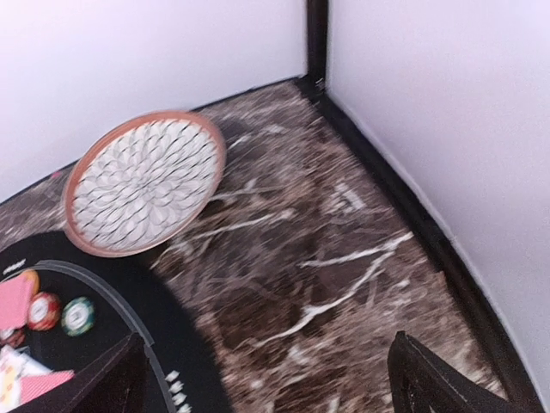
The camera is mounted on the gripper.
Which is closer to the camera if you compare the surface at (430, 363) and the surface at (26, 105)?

surface at (430, 363)

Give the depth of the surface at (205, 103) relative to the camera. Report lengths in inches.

17.5

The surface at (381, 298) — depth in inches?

9.7

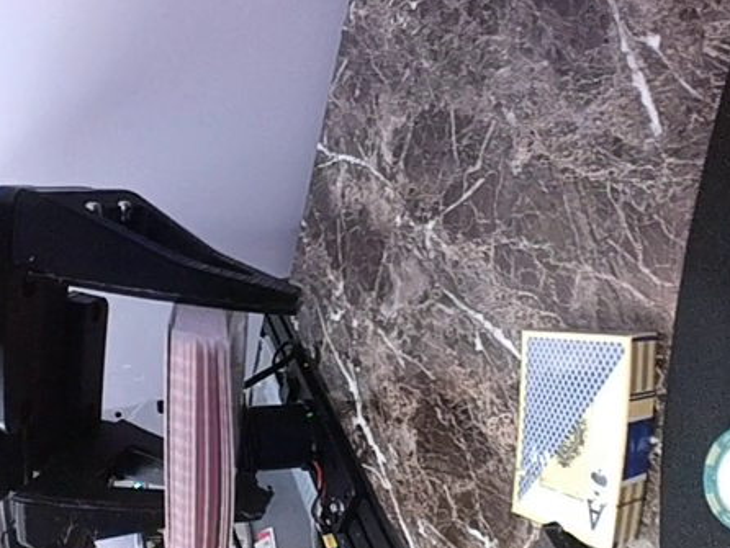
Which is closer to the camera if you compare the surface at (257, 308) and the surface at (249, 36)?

surface at (257, 308)

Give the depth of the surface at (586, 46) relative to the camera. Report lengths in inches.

9.5

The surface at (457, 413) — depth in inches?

13.1

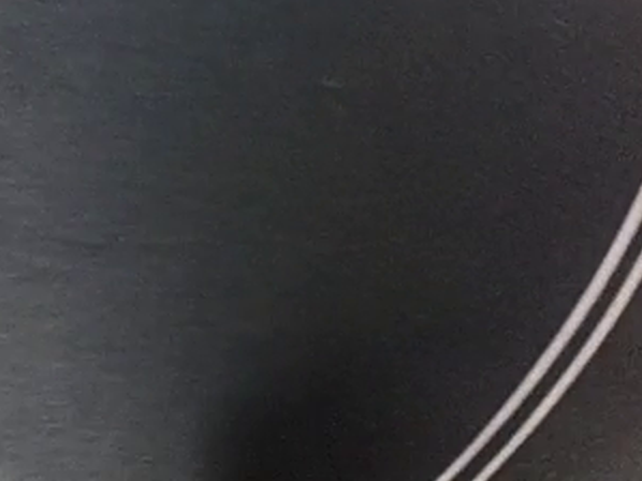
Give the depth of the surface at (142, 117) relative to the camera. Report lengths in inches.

3.7

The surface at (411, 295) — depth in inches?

4.1

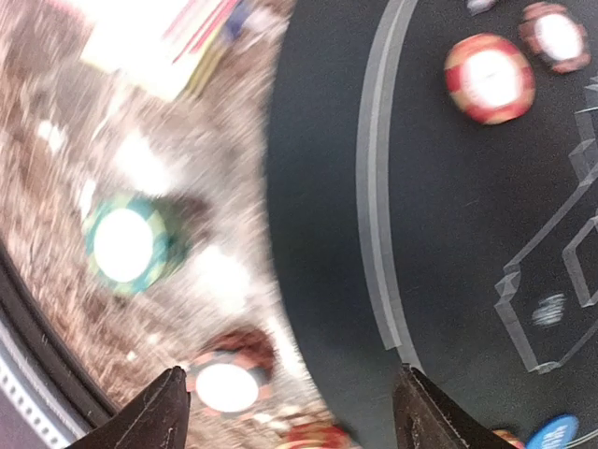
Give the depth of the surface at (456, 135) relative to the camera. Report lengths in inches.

5.0

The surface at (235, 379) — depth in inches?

5.0

